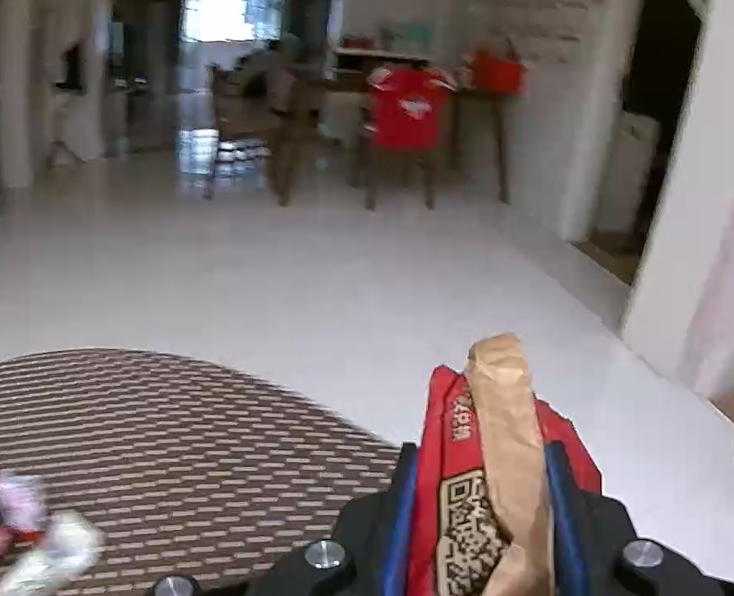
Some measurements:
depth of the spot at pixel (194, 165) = 349 centimeters
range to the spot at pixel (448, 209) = 291 centimeters
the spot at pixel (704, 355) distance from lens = 140 centimeters
